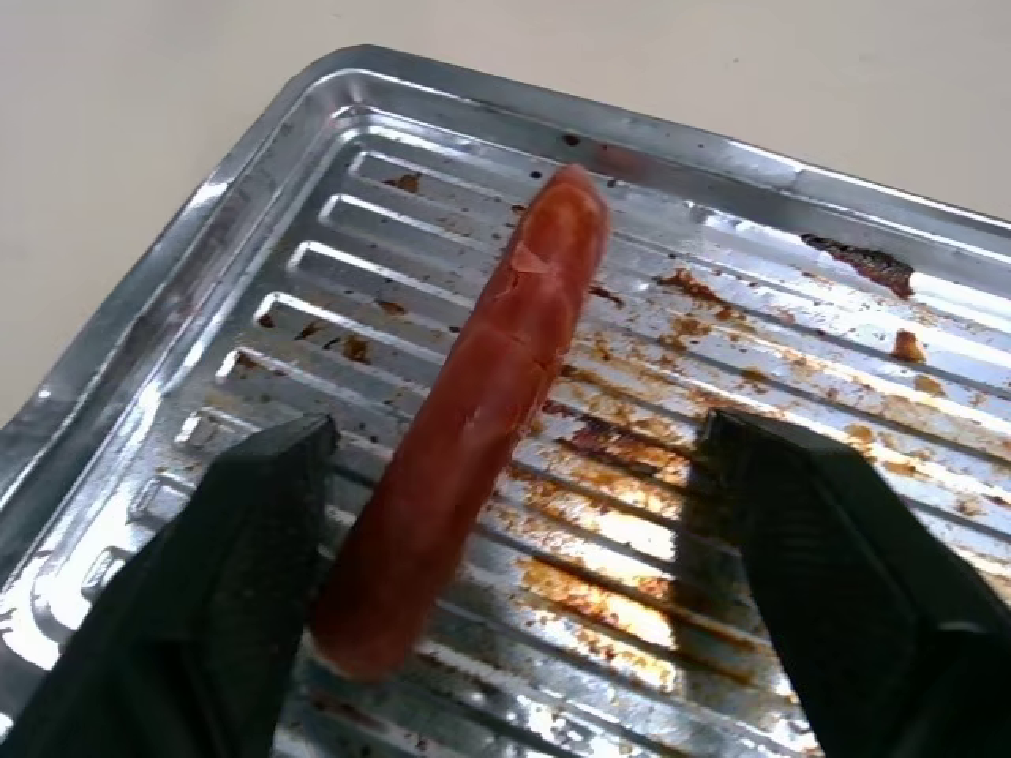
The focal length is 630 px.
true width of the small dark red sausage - 0.7 inches
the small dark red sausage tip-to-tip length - 3.7 inches
